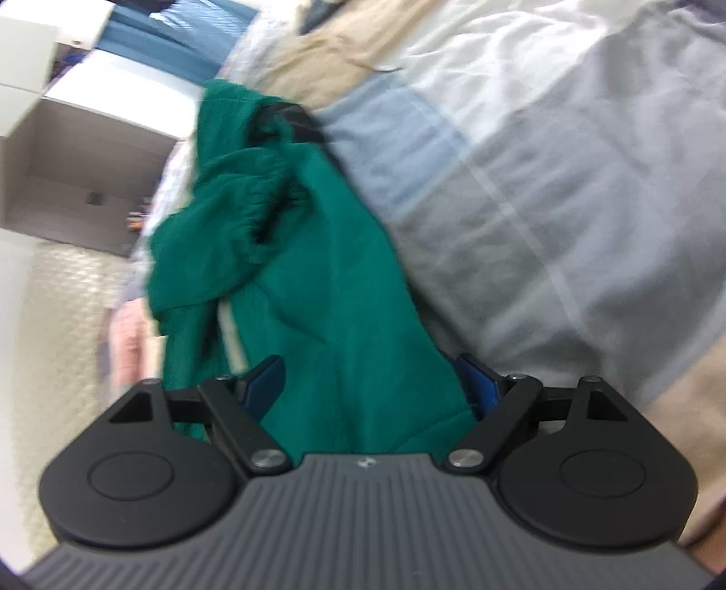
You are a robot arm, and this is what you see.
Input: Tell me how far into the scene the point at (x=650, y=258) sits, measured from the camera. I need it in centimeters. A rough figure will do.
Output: I'd estimate 10 centimeters.
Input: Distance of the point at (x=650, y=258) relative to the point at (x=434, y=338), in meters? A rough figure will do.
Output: Estimated: 0.11 meters.
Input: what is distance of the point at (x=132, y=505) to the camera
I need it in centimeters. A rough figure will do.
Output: 4 centimeters or so.
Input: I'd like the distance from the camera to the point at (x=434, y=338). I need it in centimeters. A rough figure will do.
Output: Its depth is about 16 centimeters.
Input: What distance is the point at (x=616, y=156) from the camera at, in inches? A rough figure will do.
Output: It's about 4 inches away.
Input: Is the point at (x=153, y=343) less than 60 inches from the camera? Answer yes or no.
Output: yes
